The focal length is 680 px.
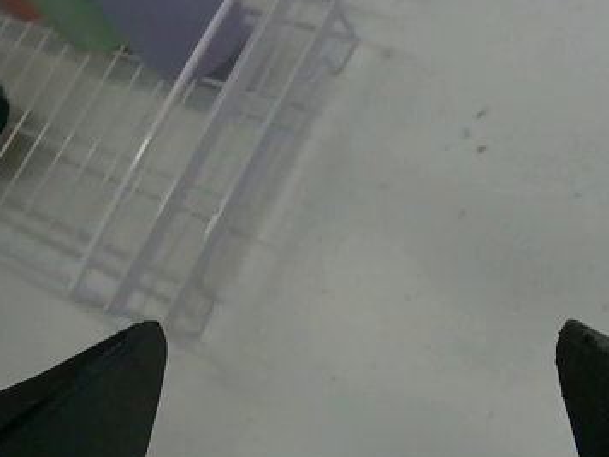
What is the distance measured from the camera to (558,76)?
447mm

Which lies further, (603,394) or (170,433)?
(170,433)

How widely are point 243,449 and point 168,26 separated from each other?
28.0 centimetres

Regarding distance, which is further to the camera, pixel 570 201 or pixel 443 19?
pixel 443 19

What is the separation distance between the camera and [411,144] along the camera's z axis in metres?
0.47

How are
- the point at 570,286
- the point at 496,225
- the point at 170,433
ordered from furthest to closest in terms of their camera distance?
the point at 170,433
the point at 496,225
the point at 570,286

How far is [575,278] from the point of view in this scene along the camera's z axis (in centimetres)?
39.9

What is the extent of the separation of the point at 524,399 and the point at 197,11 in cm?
32.3

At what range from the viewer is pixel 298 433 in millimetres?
430

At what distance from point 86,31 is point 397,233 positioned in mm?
279

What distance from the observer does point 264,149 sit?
0.49m

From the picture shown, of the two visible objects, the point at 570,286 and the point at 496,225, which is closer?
the point at 570,286

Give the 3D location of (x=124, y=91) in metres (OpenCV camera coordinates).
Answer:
(-0.150, -0.114, 0.581)

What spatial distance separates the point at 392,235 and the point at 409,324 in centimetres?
6.2

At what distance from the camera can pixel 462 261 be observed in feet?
1.41

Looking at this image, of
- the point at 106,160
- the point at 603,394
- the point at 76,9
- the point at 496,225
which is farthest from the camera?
the point at 106,160

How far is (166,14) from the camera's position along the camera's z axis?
0.44 m

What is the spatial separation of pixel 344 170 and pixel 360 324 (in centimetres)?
11.2

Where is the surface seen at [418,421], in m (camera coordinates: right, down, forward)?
(0.070, 0.118, 0.406)

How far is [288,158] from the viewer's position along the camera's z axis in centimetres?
50.0

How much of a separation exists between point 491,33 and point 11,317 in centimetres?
42.4

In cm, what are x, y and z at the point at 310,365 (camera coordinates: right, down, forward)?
(0.4, 9.0, 44.2)

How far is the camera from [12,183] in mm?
584
